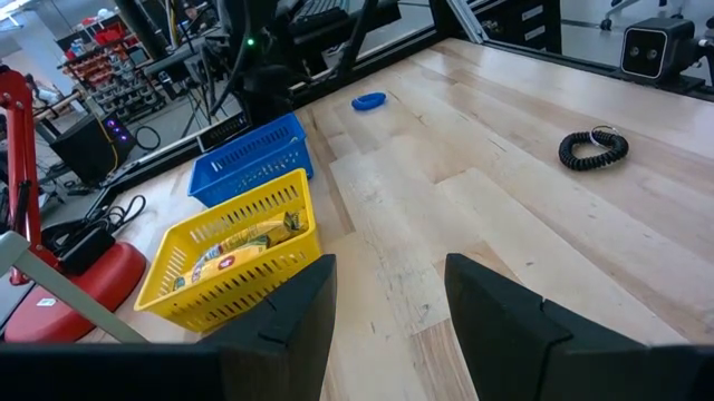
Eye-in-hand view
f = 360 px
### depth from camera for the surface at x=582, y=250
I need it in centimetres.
Its depth is about 23.9 cm.

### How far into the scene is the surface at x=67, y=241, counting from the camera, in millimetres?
Looks like 523 mm.

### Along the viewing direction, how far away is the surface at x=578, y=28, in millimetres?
2508 mm.

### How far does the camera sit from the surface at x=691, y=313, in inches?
Depth: 7.4 in.

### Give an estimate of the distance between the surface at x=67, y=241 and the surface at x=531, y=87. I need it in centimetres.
67.2 cm

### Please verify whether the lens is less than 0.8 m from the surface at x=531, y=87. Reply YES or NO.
YES

